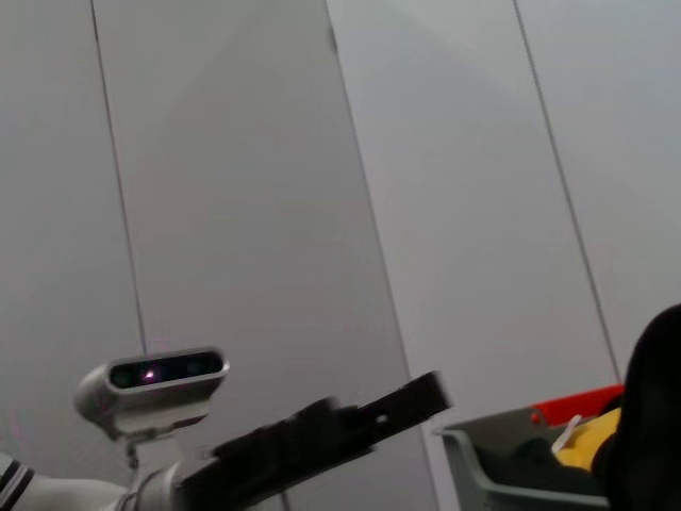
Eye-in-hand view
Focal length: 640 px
Operator: camera to the spot at pixel (596, 439) distance pls
Report lengths in centimeters. Roughly is fine.
Robot: 44 centimetres
Operator: How long would a straight line from the spot at pixel (71, 242) to the spot at pixel (510, 492) be in centimeters? Roughly is fine.
Robot: 60 centimetres
Operator: What's nearer the camera in this picture, the spot at pixel (510, 492) or the spot at pixel (131, 251)?
Robot: the spot at pixel (510, 492)
Operator: Of the two, the spot at pixel (326, 245) and the spot at pixel (71, 242), which one is farther back?
Robot: the spot at pixel (326, 245)
Operator: distance from camera to the spot at pixel (61, 472) in centimeters? Roughly is fine.
Robot: 73 centimetres
Operator: Tell me the distance from the viewpoint to the spot at pixel (259, 341). Report lengths in centimeters. Roughly is fine.
Robot: 91 centimetres
